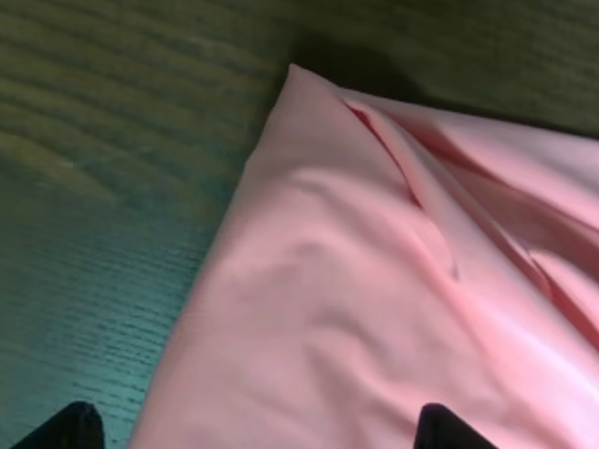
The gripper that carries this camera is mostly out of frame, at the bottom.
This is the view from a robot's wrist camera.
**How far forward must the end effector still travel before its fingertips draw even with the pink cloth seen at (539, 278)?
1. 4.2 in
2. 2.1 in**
1. 4.2 in

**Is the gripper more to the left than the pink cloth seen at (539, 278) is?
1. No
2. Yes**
2. Yes

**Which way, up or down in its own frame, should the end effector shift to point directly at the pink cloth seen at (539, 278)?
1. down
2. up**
1. down

